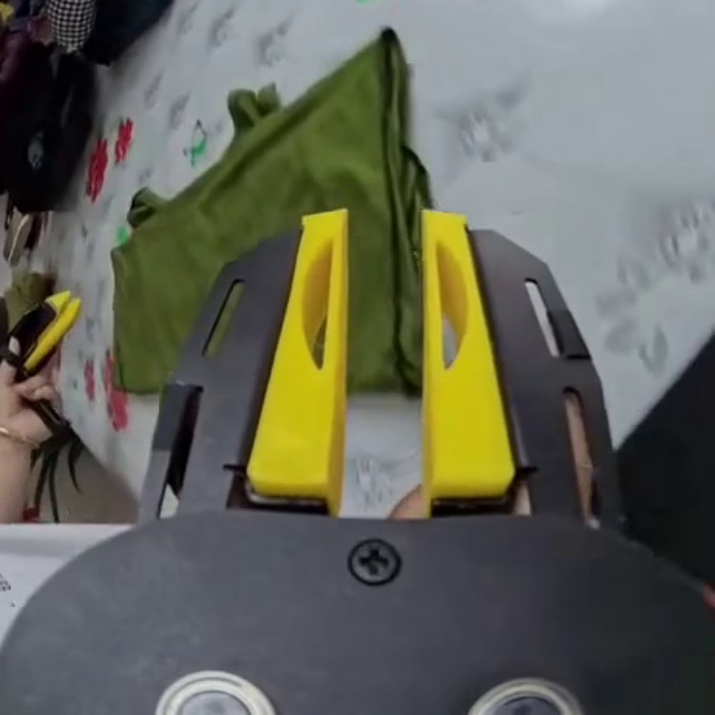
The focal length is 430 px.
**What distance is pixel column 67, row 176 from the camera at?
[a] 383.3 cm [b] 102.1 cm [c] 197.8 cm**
b

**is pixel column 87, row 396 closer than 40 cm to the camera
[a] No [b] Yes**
a

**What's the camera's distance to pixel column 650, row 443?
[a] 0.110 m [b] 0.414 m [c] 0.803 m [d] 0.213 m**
d

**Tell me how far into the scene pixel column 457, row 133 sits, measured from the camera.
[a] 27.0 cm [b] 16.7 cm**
a

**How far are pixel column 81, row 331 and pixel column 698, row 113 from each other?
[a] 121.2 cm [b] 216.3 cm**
a

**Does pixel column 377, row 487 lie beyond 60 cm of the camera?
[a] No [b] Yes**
a

